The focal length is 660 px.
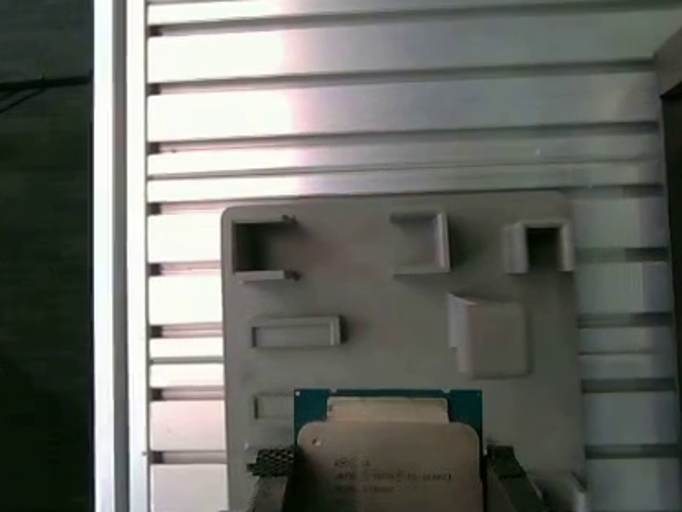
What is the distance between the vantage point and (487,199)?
1.328ft

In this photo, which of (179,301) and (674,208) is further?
(179,301)

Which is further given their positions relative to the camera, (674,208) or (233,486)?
(233,486)

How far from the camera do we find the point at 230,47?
0.428 m

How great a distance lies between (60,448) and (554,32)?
1232 millimetres

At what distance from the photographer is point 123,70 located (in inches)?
17.23

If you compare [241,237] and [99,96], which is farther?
[99,96]

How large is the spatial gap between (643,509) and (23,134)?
130.8 centimetres

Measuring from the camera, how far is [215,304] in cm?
42.5

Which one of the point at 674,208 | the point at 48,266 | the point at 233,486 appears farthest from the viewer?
the point at 48,266

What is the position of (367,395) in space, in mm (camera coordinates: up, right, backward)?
(-35, 7, -167)

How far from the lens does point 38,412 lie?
129.8 cm

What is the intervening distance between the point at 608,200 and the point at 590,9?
124 mm

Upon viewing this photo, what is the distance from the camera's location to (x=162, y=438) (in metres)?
0.426

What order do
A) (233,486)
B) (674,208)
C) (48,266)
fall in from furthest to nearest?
(48,266)
(233,486)
(674,208)

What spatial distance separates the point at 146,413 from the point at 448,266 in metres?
0.217

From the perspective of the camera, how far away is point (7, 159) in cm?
133.0

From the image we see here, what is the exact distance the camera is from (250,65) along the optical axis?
42.6 cm

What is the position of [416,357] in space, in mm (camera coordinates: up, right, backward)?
(-62, 47, -406)

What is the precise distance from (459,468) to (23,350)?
1332 mm

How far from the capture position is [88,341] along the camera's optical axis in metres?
1.294

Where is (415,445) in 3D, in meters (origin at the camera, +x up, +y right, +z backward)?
(-0.044, 0.017, -0.154)

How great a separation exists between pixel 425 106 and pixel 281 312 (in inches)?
6.28
